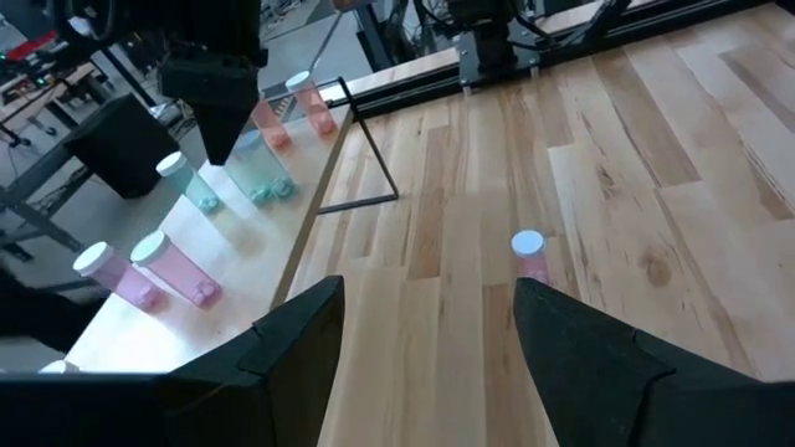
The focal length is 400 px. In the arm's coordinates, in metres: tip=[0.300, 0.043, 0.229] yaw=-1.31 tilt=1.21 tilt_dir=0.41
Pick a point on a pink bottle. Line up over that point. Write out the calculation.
Pink bottle: pixel (101, 265)
Spot straight below the gripper: below the picture
Gap right in the picture ~ -0.270 m
Gap up in the picture ~ 0.134 m
Picture right, in the arm's axes = (cos(yaw), sin(yaw)) = (cos(-1.31), sin(-1.31)) = (0.258, -0.966)
Picture up, in the arm's axes = (-sin(yaw), cos(yaw)) = (0.966, 0.258)
Move = gap right * picture right + gap up * picture up = -0.270 * (0.258, -0.966) + 0.134 * (0.966, 0.258) = (0.060, 0.295) m
New position = tip + move = (0.300, 0.043) + (0.060, 0.295) = (0.360, 0.338) m
Length of the move = sqrt(0.060**2 + 0.295**2) = 0.301 m
Already lined up (within 0.02 m)? 0.301 >= 0.02, so no
